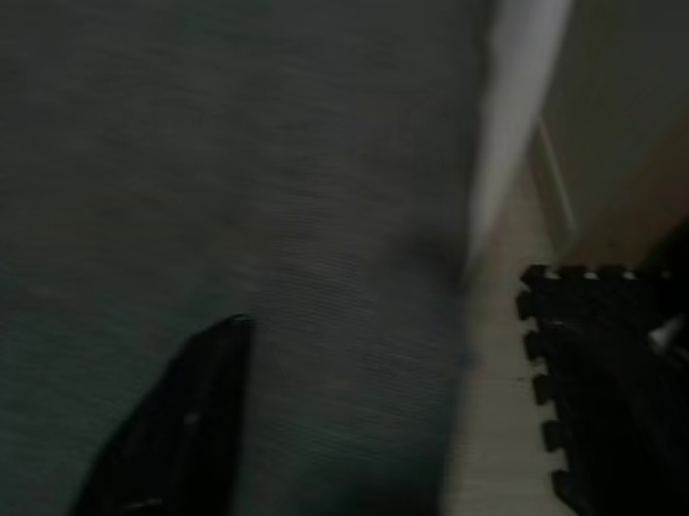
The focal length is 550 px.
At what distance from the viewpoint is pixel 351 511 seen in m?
0.103

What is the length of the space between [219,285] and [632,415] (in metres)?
0.083

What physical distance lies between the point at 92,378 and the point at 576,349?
0.294 feet

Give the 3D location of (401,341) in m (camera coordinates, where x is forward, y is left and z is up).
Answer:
(0.117, -0.012, -0.018)

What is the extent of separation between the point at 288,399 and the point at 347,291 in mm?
27

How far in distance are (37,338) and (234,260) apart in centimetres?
4.2

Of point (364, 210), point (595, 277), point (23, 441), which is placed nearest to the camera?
point (23, 441)

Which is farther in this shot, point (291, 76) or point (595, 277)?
point (595, 277)

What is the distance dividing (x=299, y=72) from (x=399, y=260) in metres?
0.063

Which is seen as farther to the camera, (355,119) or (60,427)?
(355,119)

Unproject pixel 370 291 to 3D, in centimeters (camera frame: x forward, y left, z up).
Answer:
(12.3, -0.6, -0.7)

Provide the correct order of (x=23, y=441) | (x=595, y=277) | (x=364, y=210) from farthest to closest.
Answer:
1. (x=595, y=277)
2. (x=364, y=210)
3. (x=23, y=441)

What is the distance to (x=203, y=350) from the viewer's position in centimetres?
9.3

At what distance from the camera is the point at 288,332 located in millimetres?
117

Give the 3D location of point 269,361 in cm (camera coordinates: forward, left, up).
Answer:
(11.4, 1.5, -2.1)

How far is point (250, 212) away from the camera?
0.130 m

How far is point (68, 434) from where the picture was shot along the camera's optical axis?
9.9cm

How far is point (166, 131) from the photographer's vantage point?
0.137 m

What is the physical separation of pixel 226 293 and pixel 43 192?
0.049m

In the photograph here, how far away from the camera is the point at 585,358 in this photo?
0.092 m

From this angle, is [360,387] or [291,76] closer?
[360,387]

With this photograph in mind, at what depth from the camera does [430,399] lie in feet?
0.367

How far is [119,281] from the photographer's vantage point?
11.8cm
